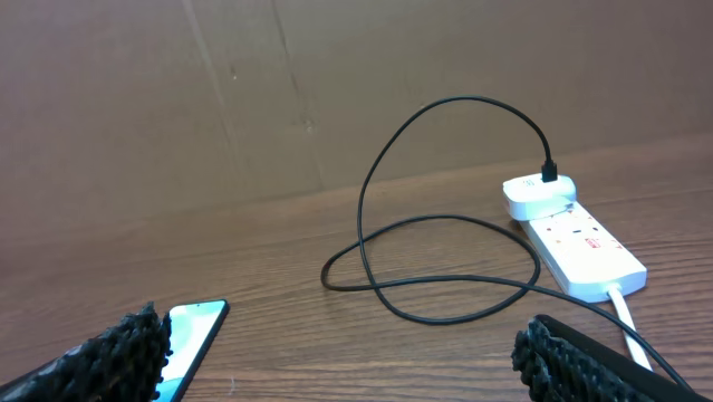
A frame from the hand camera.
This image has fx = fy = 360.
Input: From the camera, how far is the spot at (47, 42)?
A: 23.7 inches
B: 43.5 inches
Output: A
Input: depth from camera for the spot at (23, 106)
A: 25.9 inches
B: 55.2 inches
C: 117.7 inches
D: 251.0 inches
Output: A
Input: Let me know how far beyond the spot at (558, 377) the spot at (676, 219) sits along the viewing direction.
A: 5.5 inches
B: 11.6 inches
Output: B
